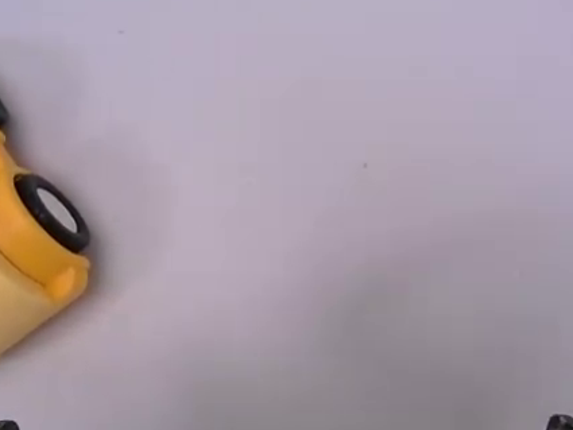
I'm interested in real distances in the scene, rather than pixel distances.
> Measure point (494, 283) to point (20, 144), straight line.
It comes to 155 millimeters.
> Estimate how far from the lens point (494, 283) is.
156 millimeters from the camera.
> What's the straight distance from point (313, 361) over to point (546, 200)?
~85 millimeters
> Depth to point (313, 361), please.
Looks like 156 millimeters.
